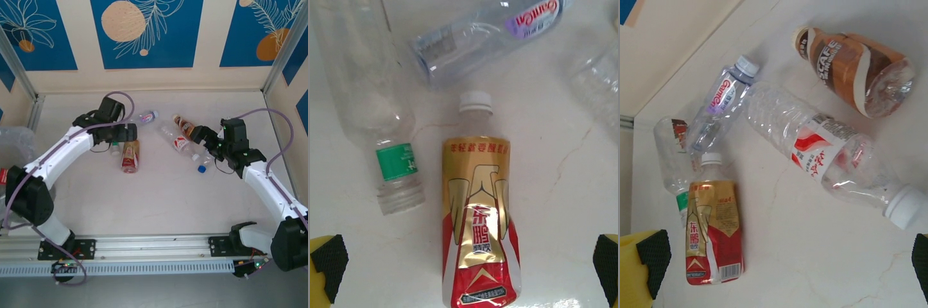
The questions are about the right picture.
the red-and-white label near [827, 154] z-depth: 8.4 in
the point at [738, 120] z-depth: 16.4 in
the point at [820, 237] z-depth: 11.1 in
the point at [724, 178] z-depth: 15.1 in
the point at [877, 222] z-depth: 9.4 in
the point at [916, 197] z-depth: 7.1 in
